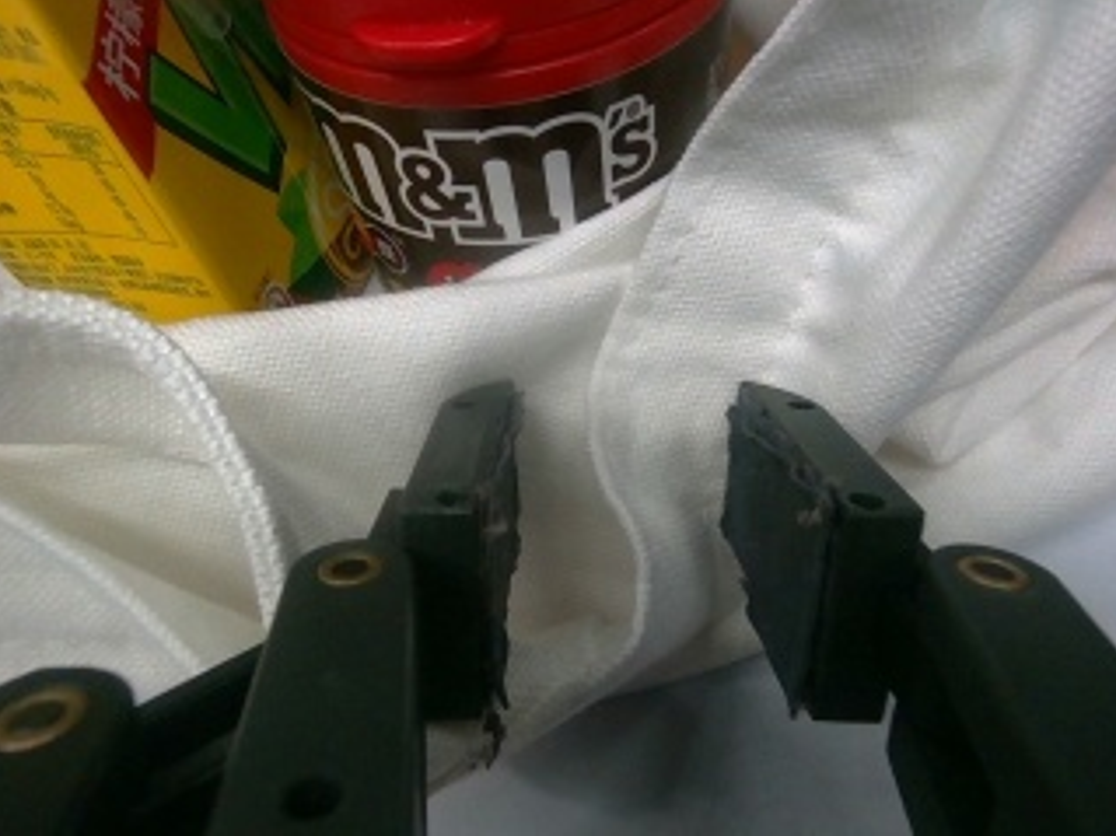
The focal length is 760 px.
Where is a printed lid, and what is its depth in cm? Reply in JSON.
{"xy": [404, 50], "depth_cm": 8.1}
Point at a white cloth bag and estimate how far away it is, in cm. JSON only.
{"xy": [928, 246], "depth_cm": 9.2}
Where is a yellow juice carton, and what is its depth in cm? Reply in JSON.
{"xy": [92, 117], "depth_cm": 9.6}
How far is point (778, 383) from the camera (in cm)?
9.8
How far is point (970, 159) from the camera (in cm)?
8.9
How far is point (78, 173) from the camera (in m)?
0.104
